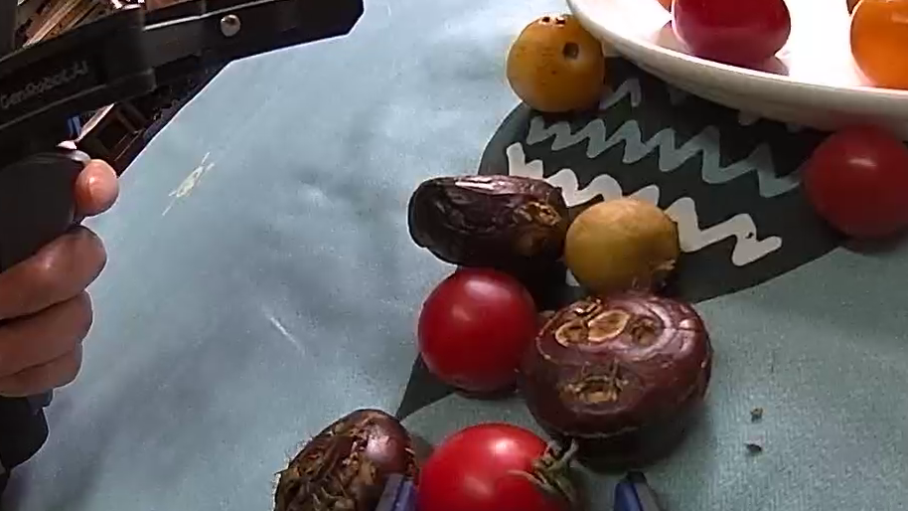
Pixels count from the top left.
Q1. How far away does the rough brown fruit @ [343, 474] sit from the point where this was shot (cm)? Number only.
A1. 12.3

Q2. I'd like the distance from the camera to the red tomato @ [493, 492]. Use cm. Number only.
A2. 11.2

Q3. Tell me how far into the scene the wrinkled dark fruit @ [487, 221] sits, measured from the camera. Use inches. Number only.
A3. 5.9

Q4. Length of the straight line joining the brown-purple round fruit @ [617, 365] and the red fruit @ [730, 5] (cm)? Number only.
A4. 12.3

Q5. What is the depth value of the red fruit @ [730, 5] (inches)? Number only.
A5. 6.3

